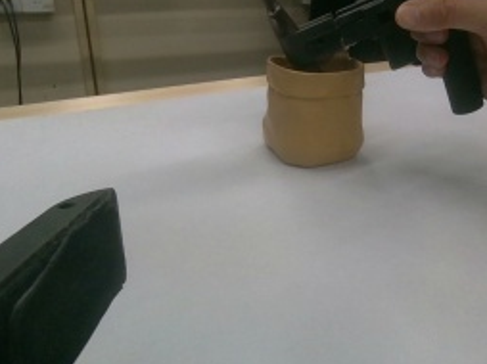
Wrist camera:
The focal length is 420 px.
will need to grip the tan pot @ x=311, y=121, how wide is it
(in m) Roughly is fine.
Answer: Around 0.08 m, I'd say.
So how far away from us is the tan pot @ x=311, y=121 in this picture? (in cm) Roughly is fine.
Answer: Somewhere near 32 cm.
